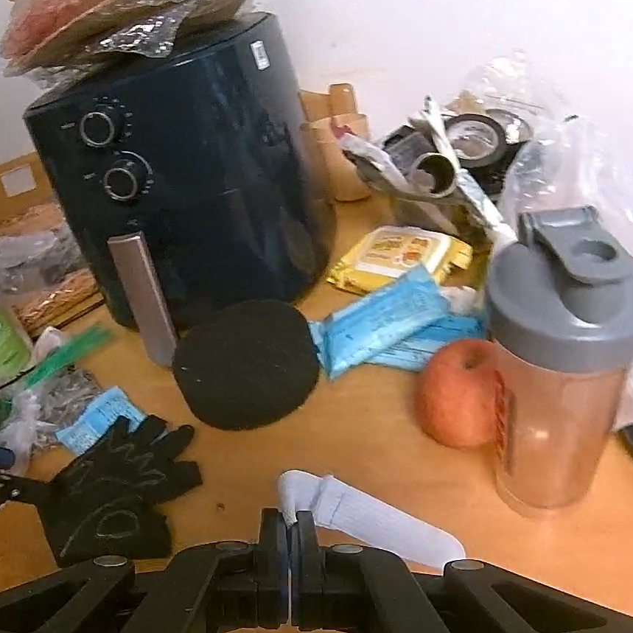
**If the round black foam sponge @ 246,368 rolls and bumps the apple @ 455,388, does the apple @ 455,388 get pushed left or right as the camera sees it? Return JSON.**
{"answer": "right"}

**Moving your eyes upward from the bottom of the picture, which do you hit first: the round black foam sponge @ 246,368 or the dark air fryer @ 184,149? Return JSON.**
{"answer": "the round black foam sponge"}

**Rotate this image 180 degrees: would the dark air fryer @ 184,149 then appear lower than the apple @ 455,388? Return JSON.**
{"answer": "yes"}

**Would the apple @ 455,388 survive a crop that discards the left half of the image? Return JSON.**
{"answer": "yes"}

